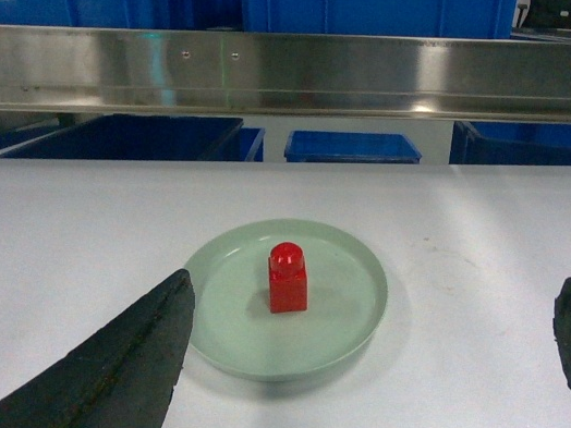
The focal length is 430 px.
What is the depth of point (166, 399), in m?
0.087
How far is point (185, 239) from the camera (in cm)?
44.9
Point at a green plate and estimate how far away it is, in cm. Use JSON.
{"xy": [257, 344], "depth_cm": 33.3}
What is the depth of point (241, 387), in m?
0.304
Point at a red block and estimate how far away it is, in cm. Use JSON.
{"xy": [287, 260], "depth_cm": 33.9}
